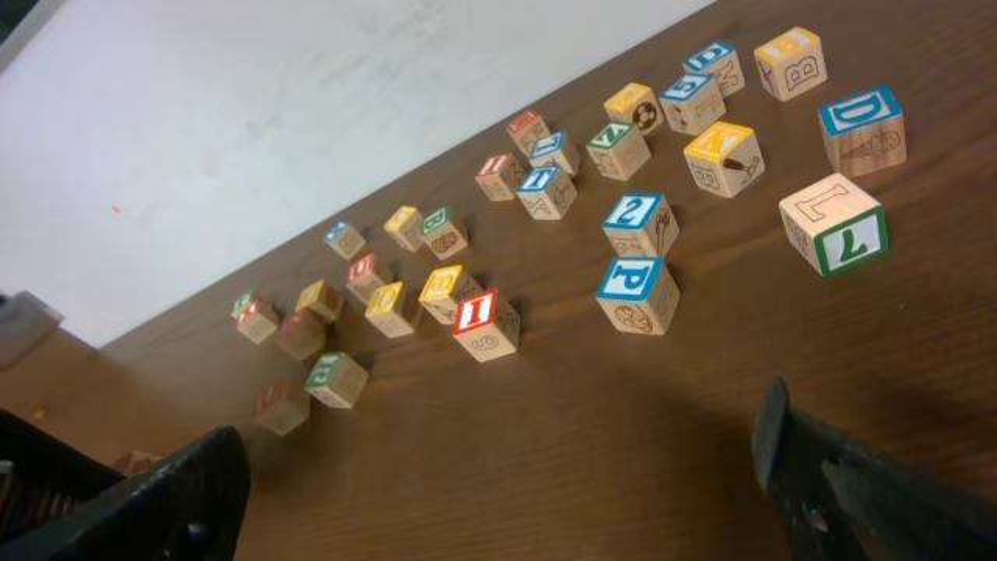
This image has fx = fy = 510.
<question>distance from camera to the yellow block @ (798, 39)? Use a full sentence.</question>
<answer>The distance between the lens and the yellow block @ (798, 39) is 32.5 cm.</answer>
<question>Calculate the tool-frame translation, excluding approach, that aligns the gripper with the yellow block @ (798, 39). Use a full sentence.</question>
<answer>The sideways and vertical offset from the gripper's axis to the yellow block @ (798, 39) is 19.6 cm right and 7.7 cm up.</answer>
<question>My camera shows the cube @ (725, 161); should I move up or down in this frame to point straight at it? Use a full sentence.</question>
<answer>In the camera picture, the jaws need to travel toward the cube @ (725, 161) by going up.</answer>
